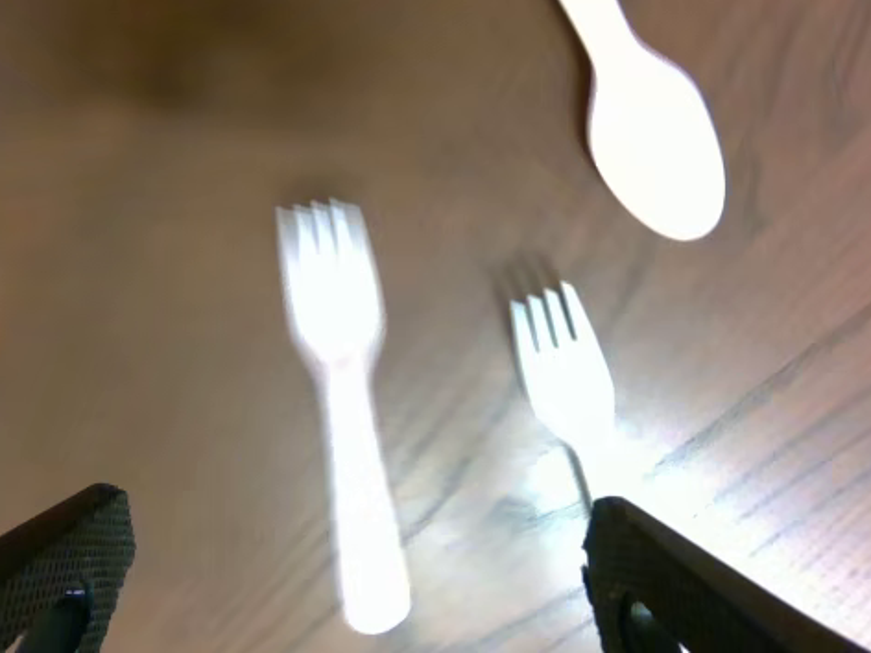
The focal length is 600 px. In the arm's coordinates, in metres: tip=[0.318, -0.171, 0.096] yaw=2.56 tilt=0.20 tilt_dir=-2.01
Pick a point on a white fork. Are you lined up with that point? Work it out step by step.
White fork: pixel (558, 351)
Spot straight below the gripper: (365, 347)
Offset right in the image: about 0.063 m
Offset up in the image: about 0.001 m
Image right, in the arm's axes = (cos(yaw), sin(yaw)) = (cos(2.56), sin(2.56)) = (-0.836, 0.549)
Image up, in the arm's axes = (-sin(yaw), cos(yaw)) = (-0.549, -0.836)
Move = offset right * image right + offset up * image up = 0.063 * (-0.836, 0.549) + 0.001 * (-0.549, -0.836) = (-0.053, 0.034) m
Goal = tip + move = (0.318, -0.171) + (-0.053, 0.034) = (0.265, -0.137) m
Distance to move = sqrt((-0.053)^2 + 0.034^2) = 0.063 m
Lined up (within 0.02 m)? 0.063 >= 0.02, so no
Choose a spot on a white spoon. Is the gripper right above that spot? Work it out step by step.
White spoon: pixel (652, 133)
Spot straight below the gripper: (365, 347)
Offset right in the image: about 0.085 m
Offset up in the image: about 0.069 m
Image right, in the arm's axes = (cos(yaw), sin(yaw)) = (cos(2.56), sin(2.56)) = (-0.836, 0.549)
Image up, in the arm's axes = (-sin(yaw), cos(yaw)) = (-0.549, -0.836)
Move = offset right * image right + offset up * image up = 0.085 * (-0.836, 0.549) + 0.069 * (-0.549, -0.836) = (-0.109, -0.011) m
Goal = tip + move = (0.318, -0.171) + (-0.109, -0.011) = (0.209, -0.182) m
Distance to move = sqrt((-0.109)^2 + (-0.011)^2) = 0.110 m
Lined up (within 0.02 m)? 0.110 >= 0.02, so no
